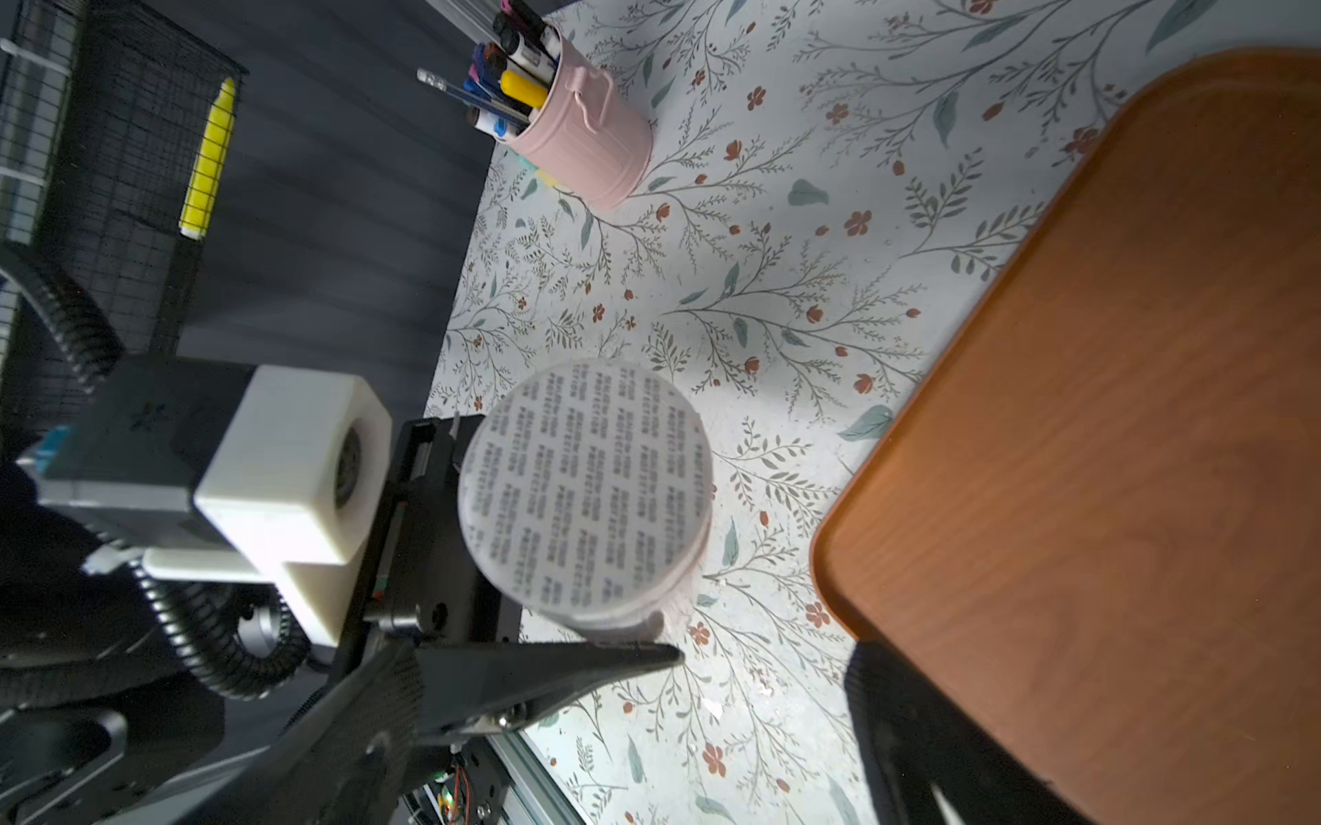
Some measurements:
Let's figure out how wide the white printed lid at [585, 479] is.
5.3cm.

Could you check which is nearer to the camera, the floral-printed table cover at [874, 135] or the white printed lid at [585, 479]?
The white printed lid.

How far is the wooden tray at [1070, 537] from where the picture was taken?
21.7cm.

